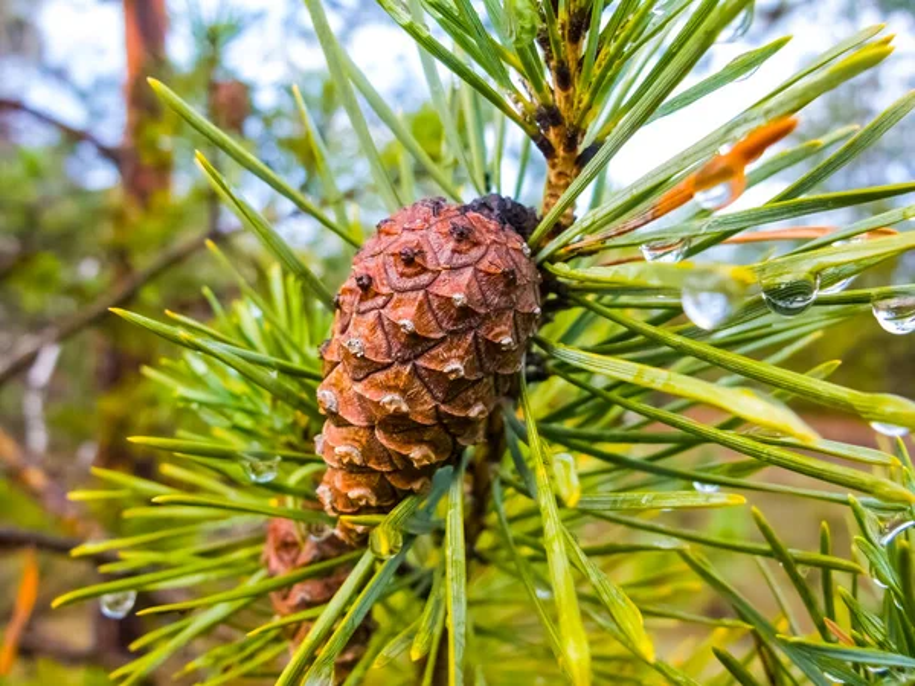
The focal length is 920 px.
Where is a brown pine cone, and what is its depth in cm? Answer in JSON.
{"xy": [423, 348], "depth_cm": 11.2}
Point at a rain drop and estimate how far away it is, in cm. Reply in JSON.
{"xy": [709, 298], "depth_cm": 8.8}
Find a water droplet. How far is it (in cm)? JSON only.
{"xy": [792, 294], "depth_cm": 9.9}
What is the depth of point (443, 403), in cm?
11.4
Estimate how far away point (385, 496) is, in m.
0.122
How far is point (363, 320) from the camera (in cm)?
11.4
